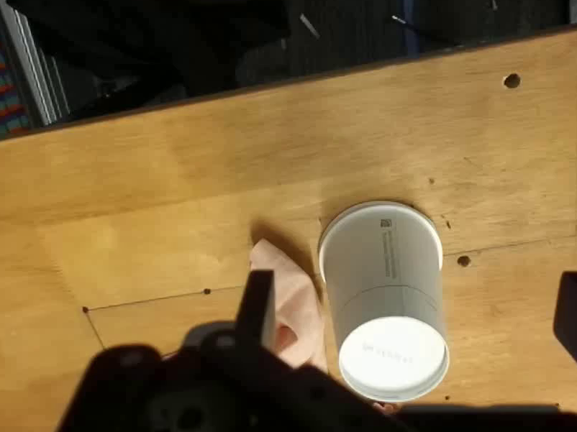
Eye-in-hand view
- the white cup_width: 0.067 metres.
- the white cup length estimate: 0.132 metres.
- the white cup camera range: 0.323 metres.
